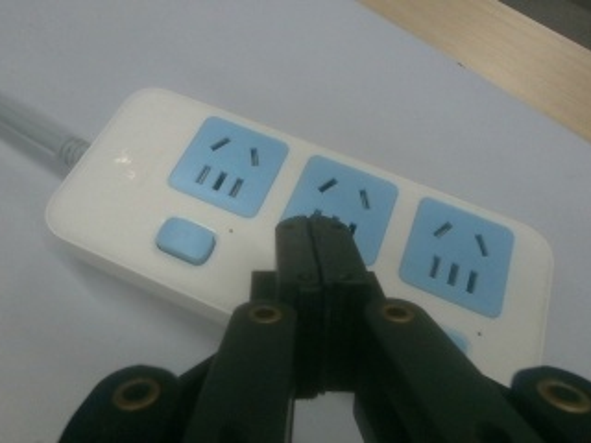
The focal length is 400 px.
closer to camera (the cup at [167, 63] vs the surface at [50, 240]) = no cup in this image
distance from camera to the blue switch at [185, 240] (cm) = 12.9
viewer distance to the surface at [394, 111] (cm) = 20.1
farther from viewpoint the surface at [351, 347] vs the surface at [392, 255] = surface at [392, 255]
